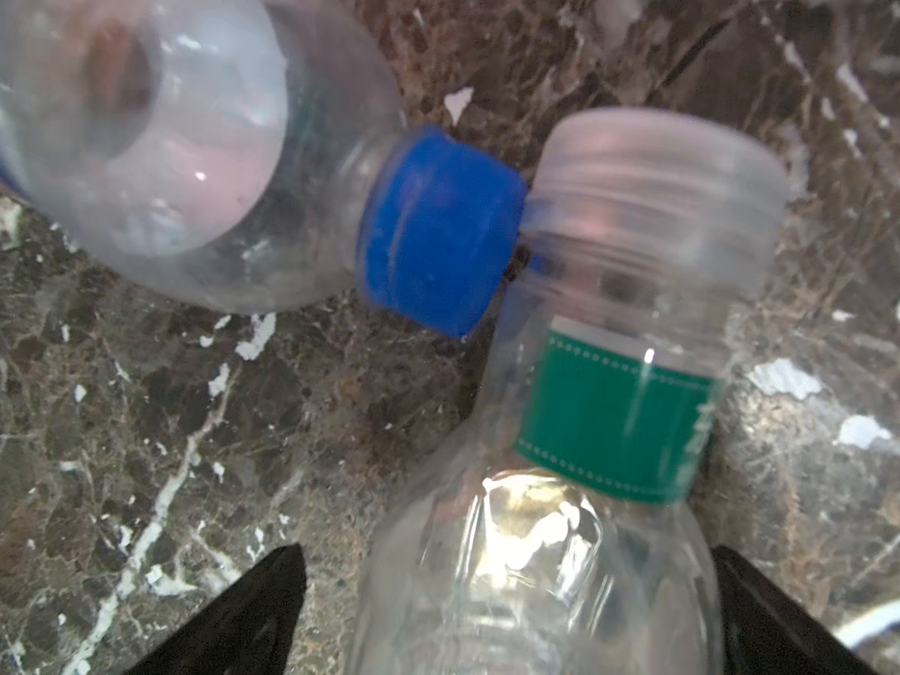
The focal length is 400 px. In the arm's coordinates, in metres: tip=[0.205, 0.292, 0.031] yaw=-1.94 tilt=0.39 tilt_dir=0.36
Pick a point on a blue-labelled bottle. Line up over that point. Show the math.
Blue-labelled bottle: pixel (72, 63)
Going straight down, the gripper lands at: (515, 509)
Error right in the picture ≈ -0.048 m
Error up in the picture ≈ 0.091 m
Picture right, in the arm's axes = (cos(yaw), sin(yaw)) = (cos(-1.94), sin(-1.94)) = (-0.361, -0.933)
Picture up, in the arm's axes = (-sin(yaw), cos(yaw)) = (0.933, -0.361)
Move = error right * picture right + error up * picture up = -0.048 * (-0.361, -0.933) + 0.091 * (0.933, -0.361) = (0.102, 0.012) m
Target = tip + move = (0.205, 0.292) + (0.102, 0.012) = (0.307, 0.304) m
Distance to move = sqrt(0.102^2 + 0.012^2) = 0.103 m
Lined up before the move (within 0.02 m)? 0.103 >= 0.02, so no
